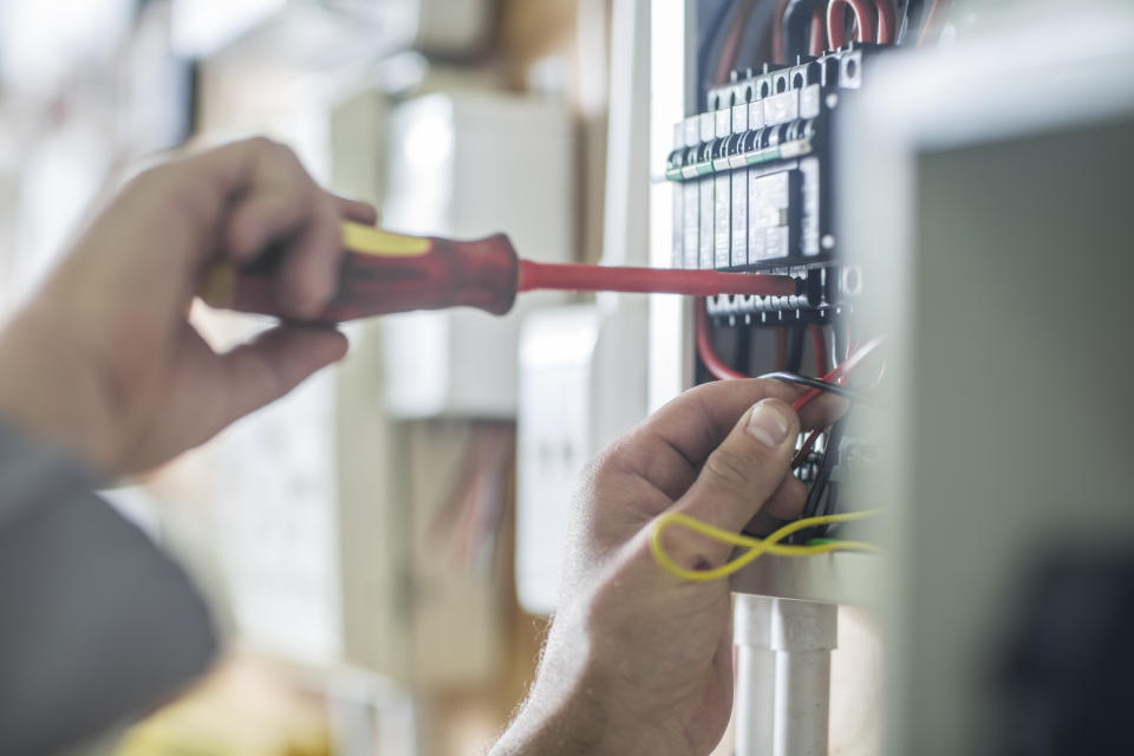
<question>The screwdriver @ (456, 279), length end to end in cm? Answer in JSON.</question>
<answer>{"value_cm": 22.0}</answer>
<question>How far away from the viewer does the screwdriver @ (456, 279) sit in cm? Answer in JSON.</question>
<answer>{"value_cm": 66.6}</answer>
